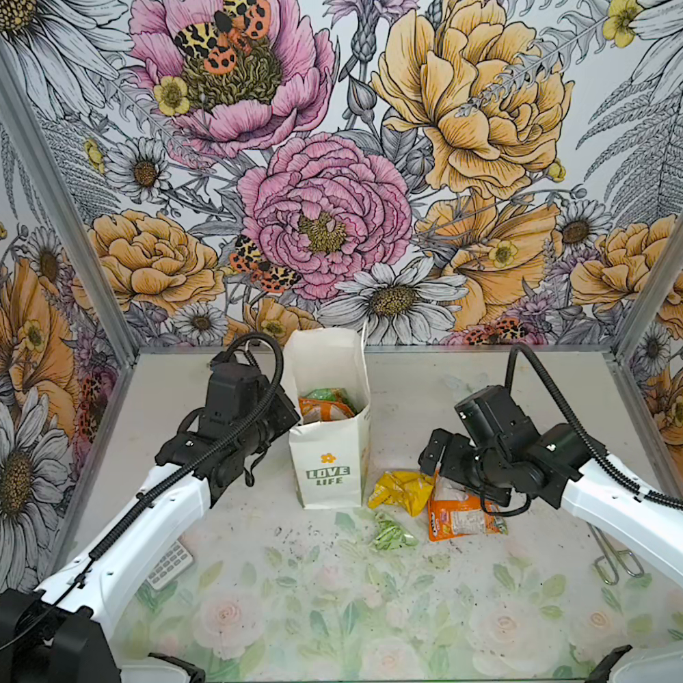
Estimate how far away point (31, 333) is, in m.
0.910
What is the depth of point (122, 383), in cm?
124.3
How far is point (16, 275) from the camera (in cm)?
86.6
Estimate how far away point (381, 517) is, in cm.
94.4
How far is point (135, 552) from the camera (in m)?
0.476
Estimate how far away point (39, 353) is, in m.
0.936
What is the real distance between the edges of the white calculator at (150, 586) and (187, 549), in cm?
8.1
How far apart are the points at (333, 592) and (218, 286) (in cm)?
68.3
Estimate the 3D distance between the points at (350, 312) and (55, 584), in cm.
86.8
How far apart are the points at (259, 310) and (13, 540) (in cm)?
65.0
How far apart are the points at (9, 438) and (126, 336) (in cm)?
42.5
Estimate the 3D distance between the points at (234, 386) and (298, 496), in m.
0.405
